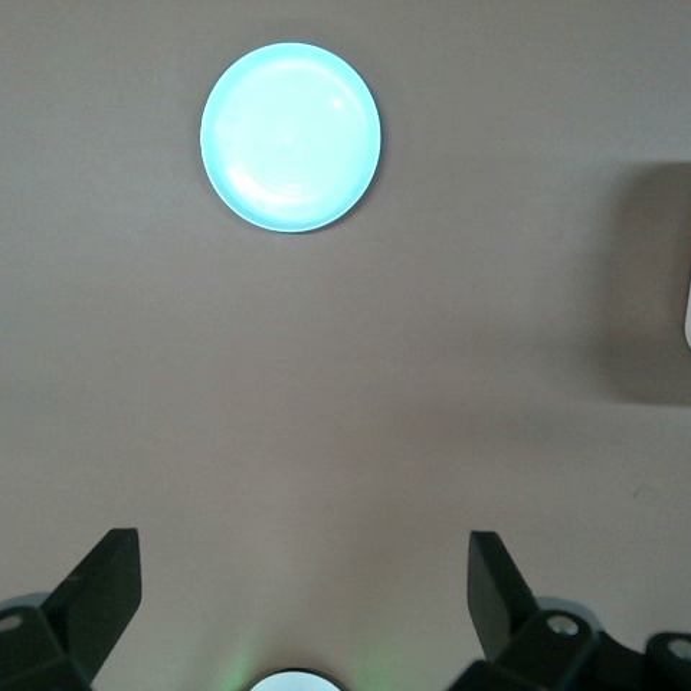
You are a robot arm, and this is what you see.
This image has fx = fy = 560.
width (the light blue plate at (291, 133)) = 0.185 meters
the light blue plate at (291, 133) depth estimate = 0.576 meters
